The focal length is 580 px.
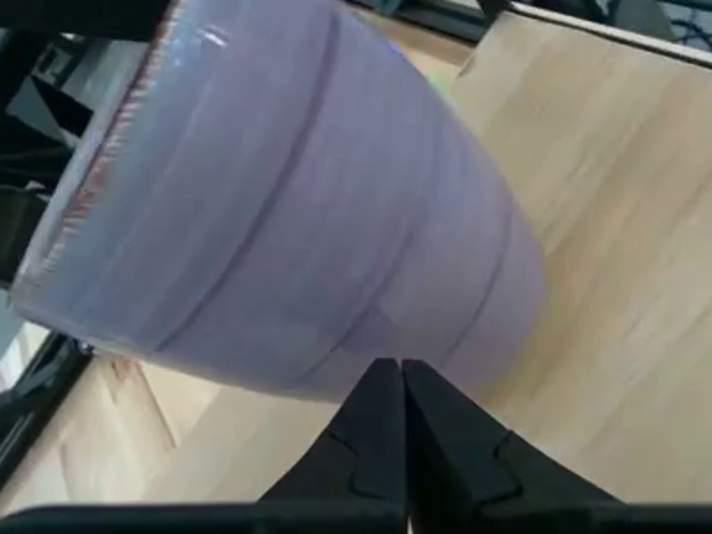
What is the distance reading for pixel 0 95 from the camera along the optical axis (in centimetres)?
83.4

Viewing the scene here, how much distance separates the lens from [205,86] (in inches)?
3.31

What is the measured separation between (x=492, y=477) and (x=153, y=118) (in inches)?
2.55

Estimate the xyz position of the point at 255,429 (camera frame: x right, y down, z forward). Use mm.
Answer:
(-39, 63, 223)

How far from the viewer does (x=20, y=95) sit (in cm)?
93.5

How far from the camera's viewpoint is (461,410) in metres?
0.082

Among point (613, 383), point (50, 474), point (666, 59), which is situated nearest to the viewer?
point (613, 383)

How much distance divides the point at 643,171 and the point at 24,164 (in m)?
0.941

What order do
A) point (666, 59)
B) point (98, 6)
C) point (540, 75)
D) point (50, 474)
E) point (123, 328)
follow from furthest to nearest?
1. point (50, 474)
2. point (540, 75)
3. point (666, 59)
4. point (98, 6)
5. point (123, 328)

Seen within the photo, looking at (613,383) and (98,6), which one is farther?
(613,383)

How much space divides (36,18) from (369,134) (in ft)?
0.279

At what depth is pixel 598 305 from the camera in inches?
6.36

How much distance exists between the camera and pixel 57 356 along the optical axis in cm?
60.8

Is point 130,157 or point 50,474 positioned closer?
point 130,157

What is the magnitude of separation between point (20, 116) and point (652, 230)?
3.144 feet

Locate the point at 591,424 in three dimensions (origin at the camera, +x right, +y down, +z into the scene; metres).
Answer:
(0.062, 0.041, 0.150)

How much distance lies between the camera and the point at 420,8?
0.458 m

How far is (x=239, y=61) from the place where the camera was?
87 millimetres

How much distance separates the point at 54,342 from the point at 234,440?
490 mm

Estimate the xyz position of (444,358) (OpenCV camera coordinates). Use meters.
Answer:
(0.020, 0.021, 0.129)

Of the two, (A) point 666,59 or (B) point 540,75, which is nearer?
(A) point 666,59

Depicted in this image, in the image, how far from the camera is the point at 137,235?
88mm

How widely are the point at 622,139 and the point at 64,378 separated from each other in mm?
599
